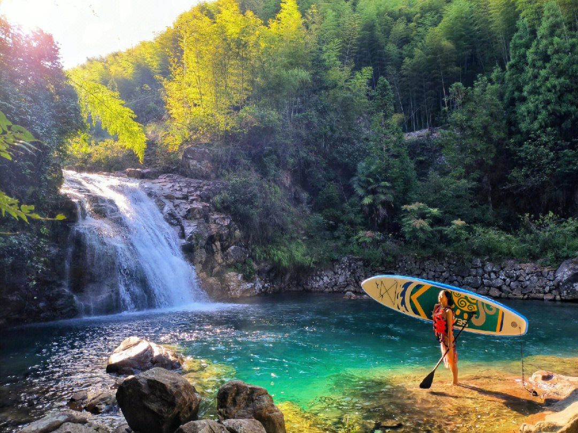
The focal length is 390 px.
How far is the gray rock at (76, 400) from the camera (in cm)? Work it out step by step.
Edge pixels: (82, 390), (74, 410)
Real size ≈ 26.8 cm
Size in the image = √((82 - 74)² + (410 - 390)²) = 22 px
Distance from the camera = focal length × real size / size in the image = 390 × 26.8 / 22 = 475.1 cm
